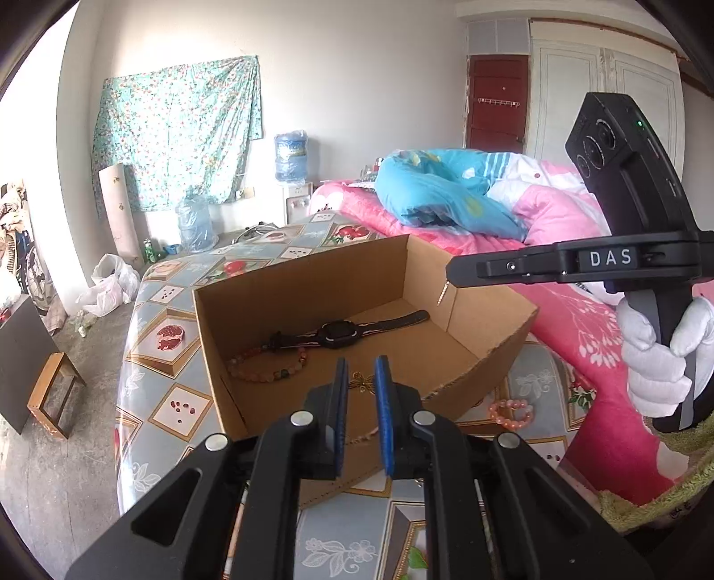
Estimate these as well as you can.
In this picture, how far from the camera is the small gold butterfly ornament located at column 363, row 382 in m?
About 0.301 m
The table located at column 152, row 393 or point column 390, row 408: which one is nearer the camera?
Point column 390, row 408
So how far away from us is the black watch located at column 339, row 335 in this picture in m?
About 0.348 m
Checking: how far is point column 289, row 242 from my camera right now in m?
About 0.637 m
